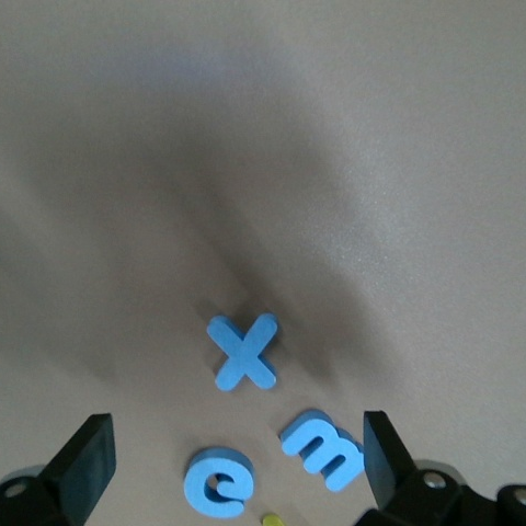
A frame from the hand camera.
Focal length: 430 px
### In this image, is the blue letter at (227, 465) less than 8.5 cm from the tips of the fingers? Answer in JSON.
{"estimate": true}

